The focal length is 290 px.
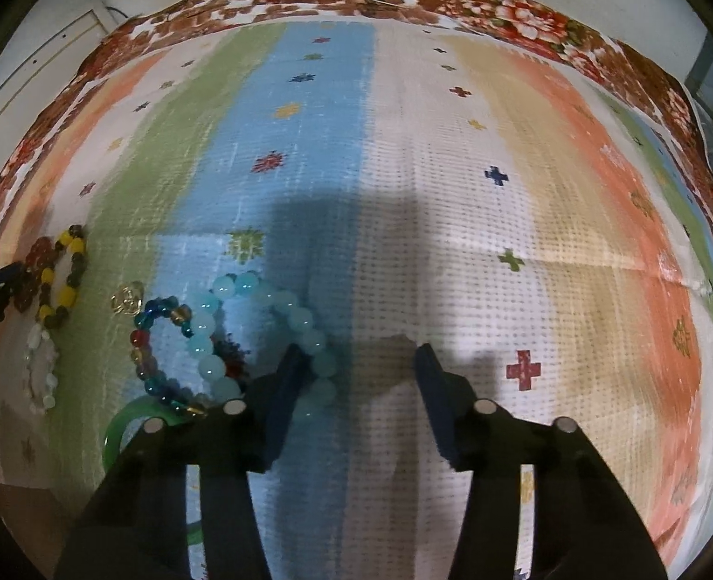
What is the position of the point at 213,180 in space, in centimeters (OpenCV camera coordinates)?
(-9.1, -6.9, 15.5)

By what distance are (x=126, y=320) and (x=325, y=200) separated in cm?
13.1

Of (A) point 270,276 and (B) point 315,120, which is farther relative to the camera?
(B) point 315,120

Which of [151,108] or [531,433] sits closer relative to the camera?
[531,433]

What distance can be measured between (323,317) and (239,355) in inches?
1.64

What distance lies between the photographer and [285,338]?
120 millimetres

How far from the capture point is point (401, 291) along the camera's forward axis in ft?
0.421

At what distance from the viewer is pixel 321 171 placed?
0.155 metres

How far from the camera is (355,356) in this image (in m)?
0.118

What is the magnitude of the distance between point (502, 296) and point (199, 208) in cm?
17.4

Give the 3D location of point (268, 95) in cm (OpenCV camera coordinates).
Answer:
(-7.5, -16.3, 19.3)

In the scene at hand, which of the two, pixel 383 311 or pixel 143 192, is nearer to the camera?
pixel 383 311

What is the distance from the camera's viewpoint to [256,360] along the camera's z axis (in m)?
0.116

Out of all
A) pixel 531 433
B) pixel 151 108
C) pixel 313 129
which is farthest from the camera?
pixel 151 108

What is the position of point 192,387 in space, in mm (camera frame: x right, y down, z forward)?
(-75, 45, 110)

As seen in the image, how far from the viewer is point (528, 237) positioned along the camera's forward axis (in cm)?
14.2

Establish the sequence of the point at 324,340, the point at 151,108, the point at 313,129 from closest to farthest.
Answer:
the point at 324,340, the point at 313,129, the point at 151,108

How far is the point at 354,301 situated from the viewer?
126mm

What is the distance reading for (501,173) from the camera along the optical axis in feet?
0.522

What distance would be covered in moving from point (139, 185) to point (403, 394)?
222mm

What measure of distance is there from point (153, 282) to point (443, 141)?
20.0 cm

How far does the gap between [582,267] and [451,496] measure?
0.148 metres

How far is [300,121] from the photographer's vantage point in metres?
0.175
